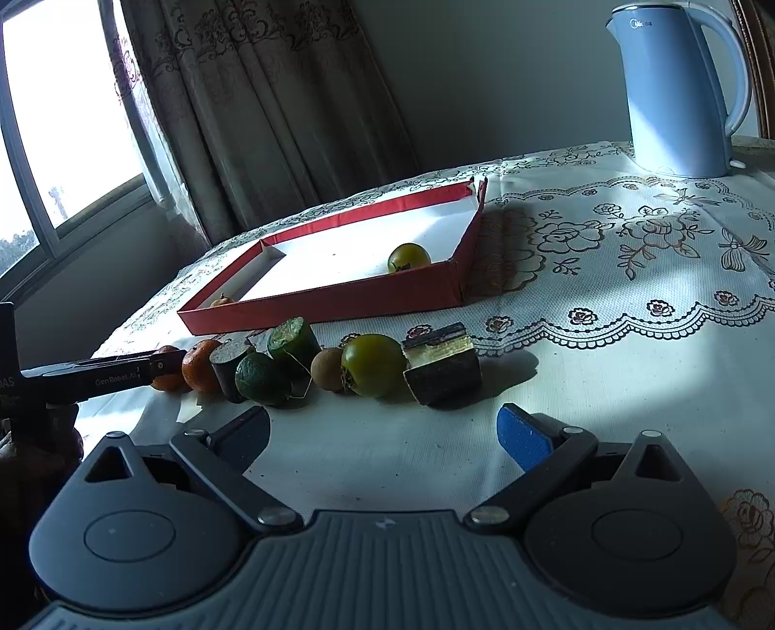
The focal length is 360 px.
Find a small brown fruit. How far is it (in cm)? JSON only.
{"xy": [327, 364], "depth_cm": 20.7}
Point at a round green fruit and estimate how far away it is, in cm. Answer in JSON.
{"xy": [372, 359], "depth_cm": 18.6}
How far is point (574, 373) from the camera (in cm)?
16.1
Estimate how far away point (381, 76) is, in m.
1.136
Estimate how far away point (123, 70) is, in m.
0.624
